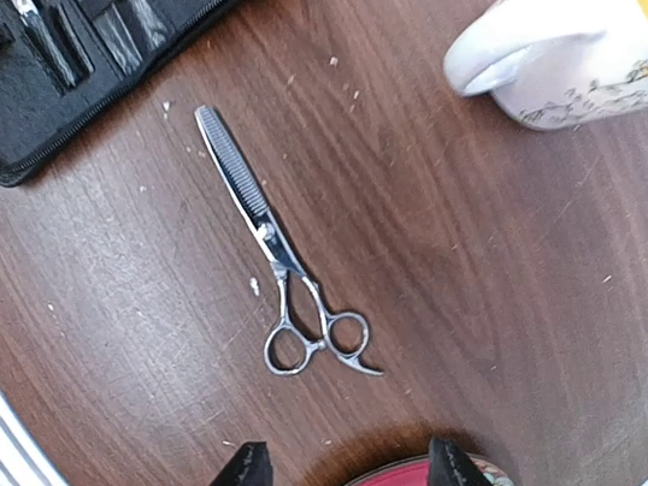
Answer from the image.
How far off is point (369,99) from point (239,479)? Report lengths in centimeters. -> roughly 18.6 cm
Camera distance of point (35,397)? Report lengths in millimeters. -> roughly 193 mm
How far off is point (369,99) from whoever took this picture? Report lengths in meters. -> roughly 0.206 m
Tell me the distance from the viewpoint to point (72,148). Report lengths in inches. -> roughly 7.4 in
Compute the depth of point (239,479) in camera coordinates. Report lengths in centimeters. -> roughly 7.3 cm
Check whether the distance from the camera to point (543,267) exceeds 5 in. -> yes
